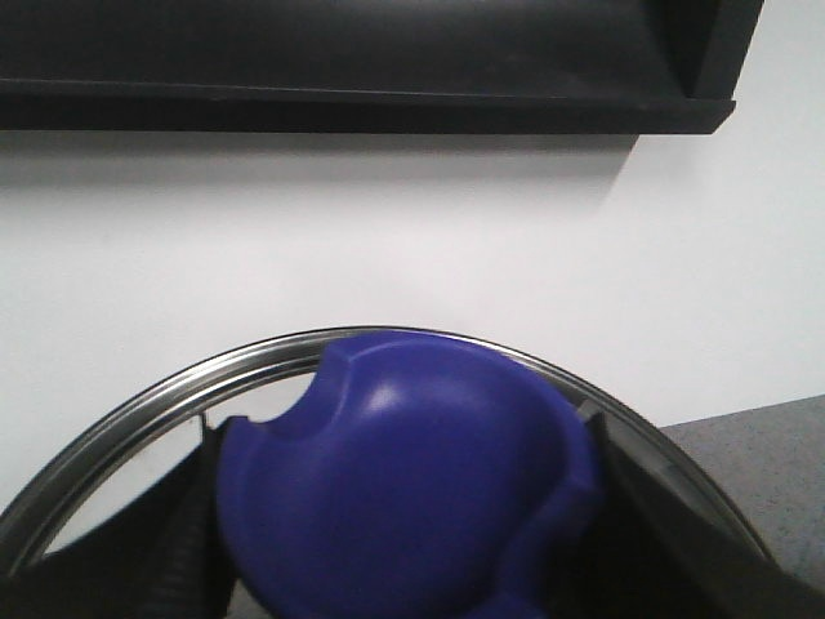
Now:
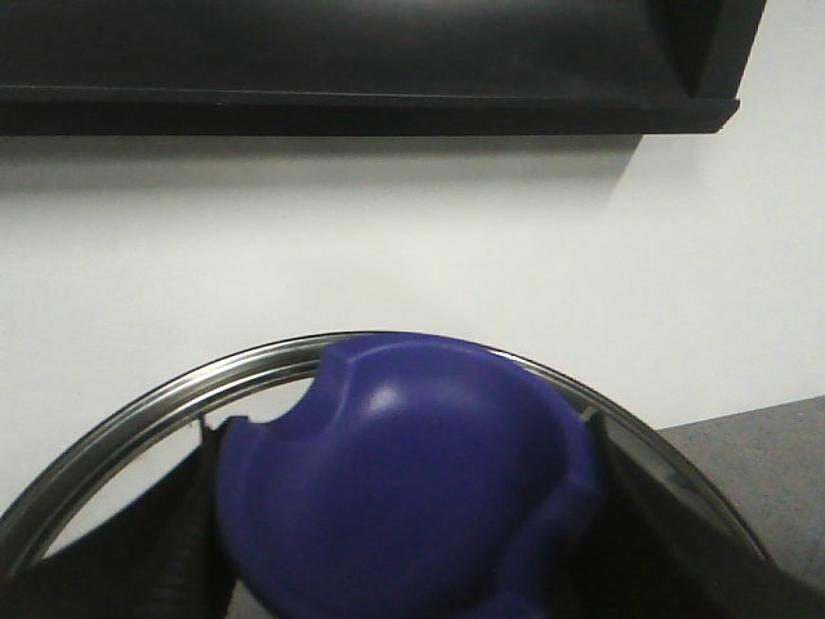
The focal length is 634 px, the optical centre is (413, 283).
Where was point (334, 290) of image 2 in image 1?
[330, 287]
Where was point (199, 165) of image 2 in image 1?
[195, 161]
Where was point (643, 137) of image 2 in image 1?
[640, 137]
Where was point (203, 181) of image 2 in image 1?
[199, 176]
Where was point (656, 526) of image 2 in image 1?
on the gripper
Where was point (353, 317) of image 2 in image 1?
[349, 314]
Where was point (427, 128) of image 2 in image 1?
[423, 126]
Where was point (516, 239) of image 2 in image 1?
[512, 237]
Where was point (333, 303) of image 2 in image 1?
[328, 300]
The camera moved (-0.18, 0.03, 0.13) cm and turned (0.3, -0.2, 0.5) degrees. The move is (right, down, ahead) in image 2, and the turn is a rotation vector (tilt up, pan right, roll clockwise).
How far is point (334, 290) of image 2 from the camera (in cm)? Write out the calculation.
Same point in image 1: (330, 287)
Lens distortion: small
Without the rotation = (330, 287) rotated by (-0.3, 0.2, -0.5) degrees = (332, 291)
Shift in x = 332 − 334 = -2 px, too small to triangulate
Depth by eye ≈ 42.3 cm
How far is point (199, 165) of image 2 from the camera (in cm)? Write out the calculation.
Same point in image 1: (195, 161)
Lens distortion: small
Without the rotation = (195, 161) rotated by (-0.3, 0.2, -0.5) degrees = (197, 166)
Shift in x = 197 − 199 = -2 px, too small to triangulate
Depth by eye ≈ 36.6 cm
